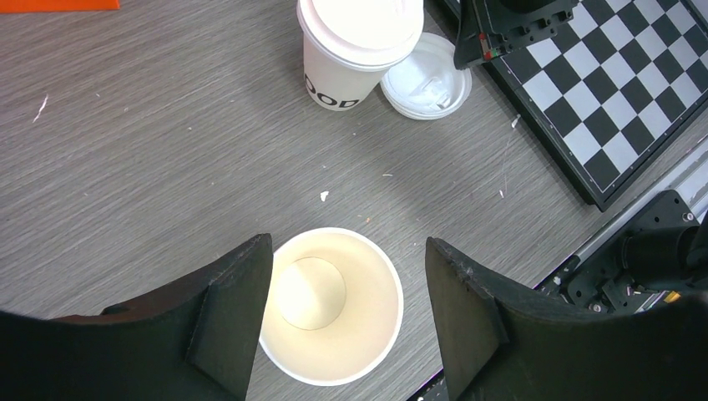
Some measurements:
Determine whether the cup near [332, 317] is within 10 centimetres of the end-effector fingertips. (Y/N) N
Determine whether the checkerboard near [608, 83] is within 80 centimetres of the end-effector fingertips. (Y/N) Y
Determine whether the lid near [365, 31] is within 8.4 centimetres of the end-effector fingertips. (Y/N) N
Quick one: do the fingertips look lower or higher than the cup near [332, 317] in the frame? higher
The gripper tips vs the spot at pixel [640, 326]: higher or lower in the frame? higher
